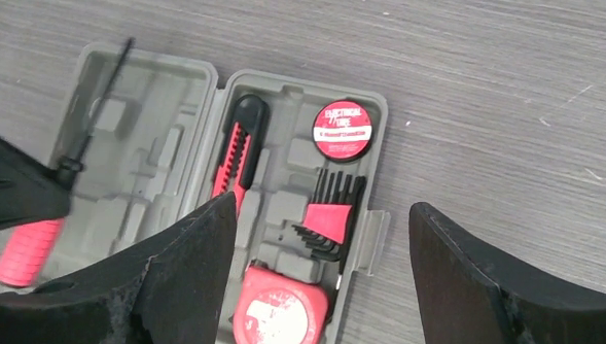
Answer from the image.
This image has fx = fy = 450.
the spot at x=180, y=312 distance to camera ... 9.8 centimeters
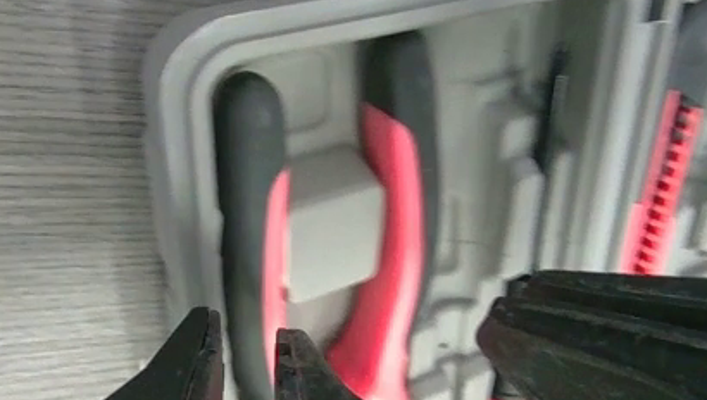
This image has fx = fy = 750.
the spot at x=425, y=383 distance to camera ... 21.9 centimeters
